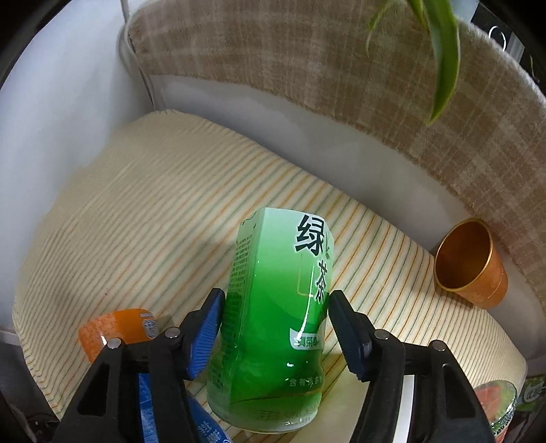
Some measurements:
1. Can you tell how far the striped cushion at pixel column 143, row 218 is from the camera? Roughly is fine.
About 176 millimetres
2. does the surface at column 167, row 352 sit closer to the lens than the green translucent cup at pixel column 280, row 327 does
Yes
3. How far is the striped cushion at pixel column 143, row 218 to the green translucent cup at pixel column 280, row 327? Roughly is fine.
About 168 millimetres
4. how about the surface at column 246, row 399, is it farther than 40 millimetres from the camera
Yes
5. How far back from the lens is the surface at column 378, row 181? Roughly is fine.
About 182 millimetres
